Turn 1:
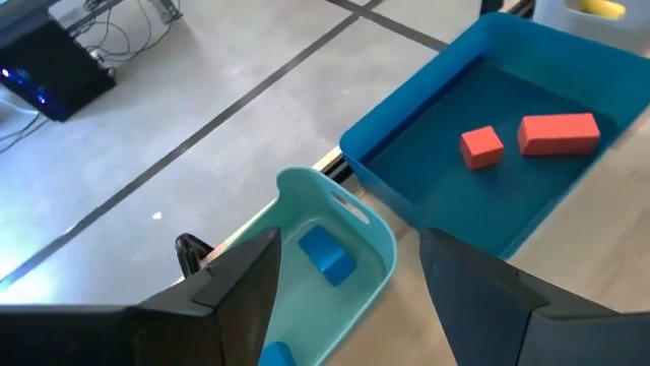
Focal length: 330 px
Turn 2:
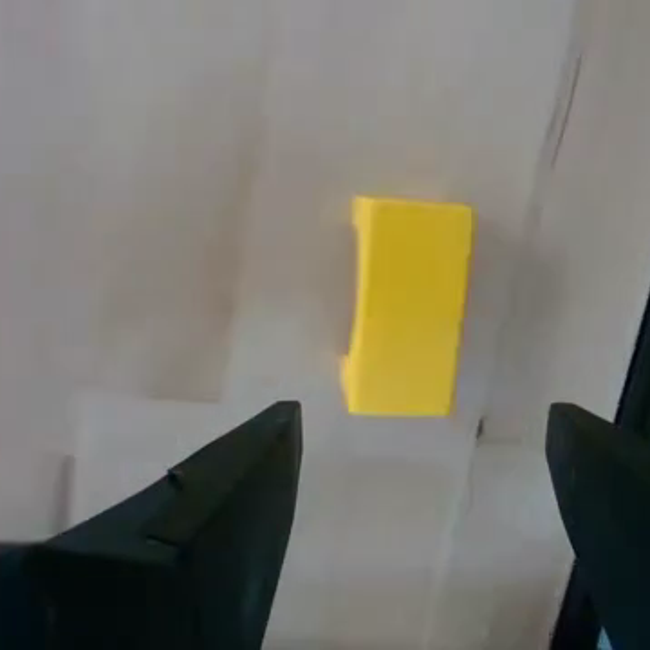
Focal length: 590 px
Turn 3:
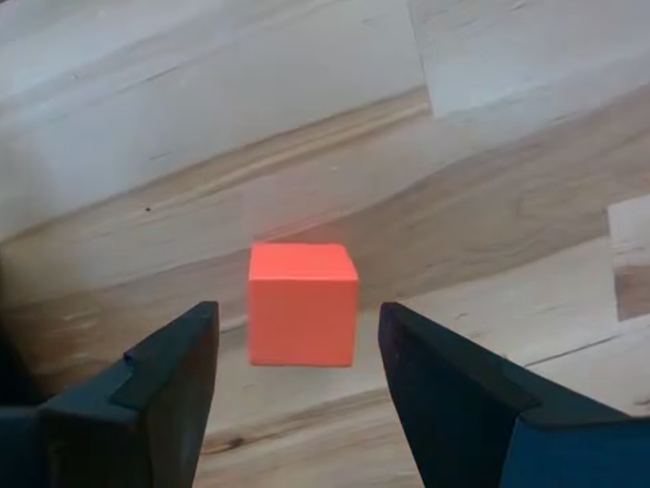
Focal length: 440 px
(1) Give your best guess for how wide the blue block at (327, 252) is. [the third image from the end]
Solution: 1.2 in
